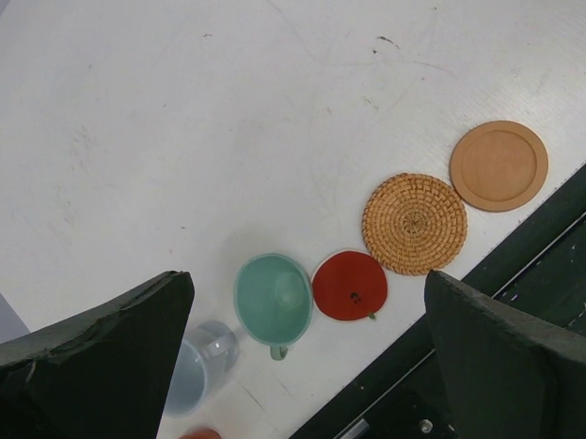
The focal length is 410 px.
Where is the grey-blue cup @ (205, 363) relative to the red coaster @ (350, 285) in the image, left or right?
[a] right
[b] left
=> b
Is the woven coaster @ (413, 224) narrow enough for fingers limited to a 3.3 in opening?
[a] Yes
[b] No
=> b
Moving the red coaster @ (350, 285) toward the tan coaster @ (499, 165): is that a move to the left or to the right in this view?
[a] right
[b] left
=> a
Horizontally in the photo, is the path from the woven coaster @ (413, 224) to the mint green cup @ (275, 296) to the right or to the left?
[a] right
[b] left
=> b
